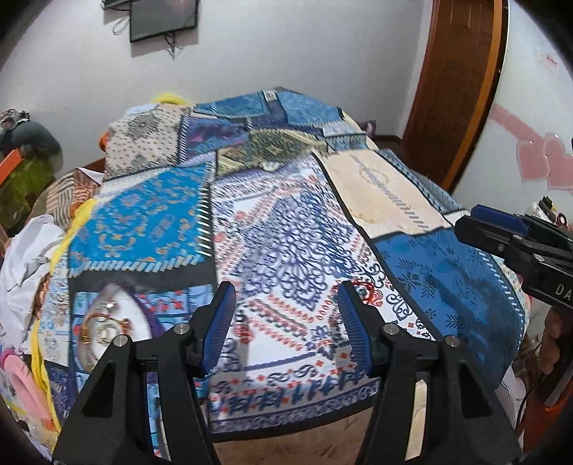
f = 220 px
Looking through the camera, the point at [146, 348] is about six centimetres away.
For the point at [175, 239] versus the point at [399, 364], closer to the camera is the point at [399, 364].
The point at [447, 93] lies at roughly one hundred eighteen centimetres from the camera.
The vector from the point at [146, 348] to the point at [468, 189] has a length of one hundred forty centimetres.
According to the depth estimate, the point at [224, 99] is seventy centimetres from the camera.
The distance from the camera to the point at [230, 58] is one hundred one centimetres.
